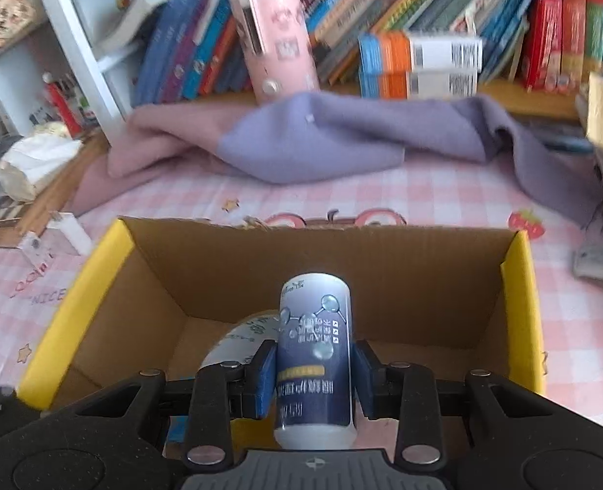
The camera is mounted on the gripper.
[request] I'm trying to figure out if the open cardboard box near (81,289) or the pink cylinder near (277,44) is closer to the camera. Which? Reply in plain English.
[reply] The open cardboard box is nearer.
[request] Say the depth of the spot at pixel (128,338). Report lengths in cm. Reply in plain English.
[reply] Roughly 22.9 cm from the viewpoint.
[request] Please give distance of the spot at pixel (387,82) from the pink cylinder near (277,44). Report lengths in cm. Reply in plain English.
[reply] About 13.8 cm apart.
